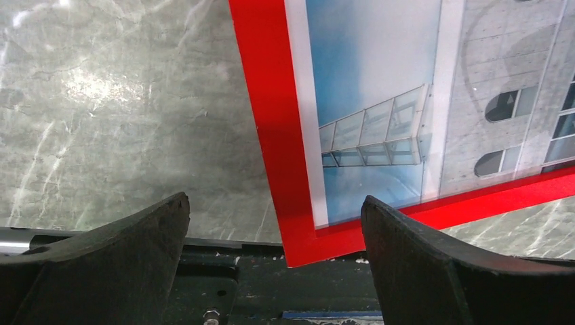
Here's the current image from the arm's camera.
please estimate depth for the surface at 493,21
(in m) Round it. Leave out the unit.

0.14

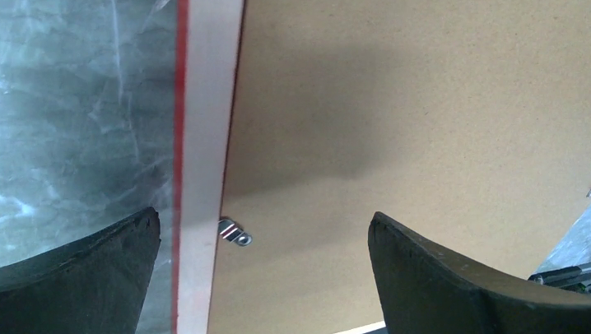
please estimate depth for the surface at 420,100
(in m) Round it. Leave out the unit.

0.17

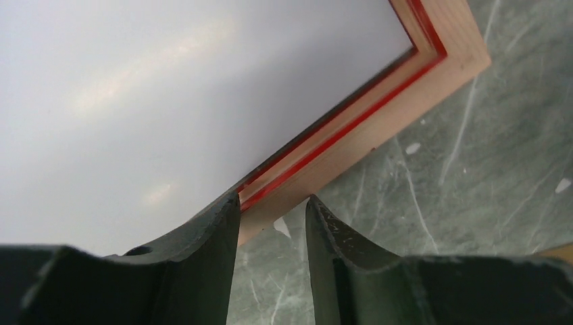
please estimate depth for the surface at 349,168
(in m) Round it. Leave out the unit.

0.16

